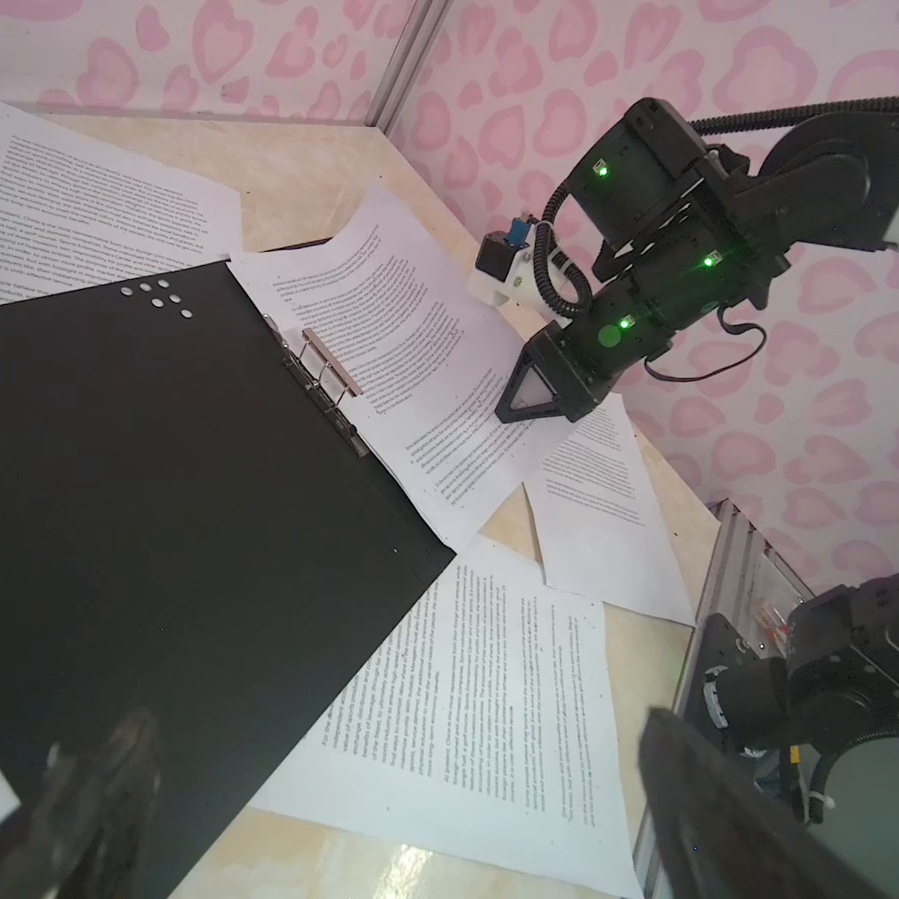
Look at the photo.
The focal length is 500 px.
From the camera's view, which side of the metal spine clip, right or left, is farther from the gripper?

left

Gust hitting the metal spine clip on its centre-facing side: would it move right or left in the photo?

left

